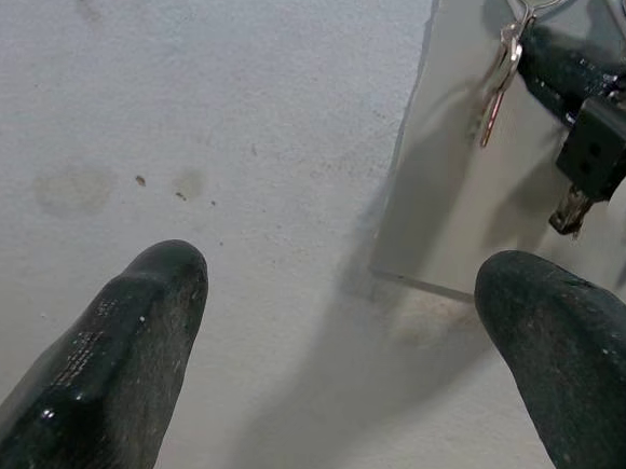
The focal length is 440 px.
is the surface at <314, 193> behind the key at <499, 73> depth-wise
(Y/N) Y
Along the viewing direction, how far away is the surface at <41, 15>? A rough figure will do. 308mm
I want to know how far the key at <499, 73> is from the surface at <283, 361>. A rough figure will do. 262mm
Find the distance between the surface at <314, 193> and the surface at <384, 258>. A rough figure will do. 68mm
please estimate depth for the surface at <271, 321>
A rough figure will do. 351mm
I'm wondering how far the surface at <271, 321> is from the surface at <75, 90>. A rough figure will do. 229mm
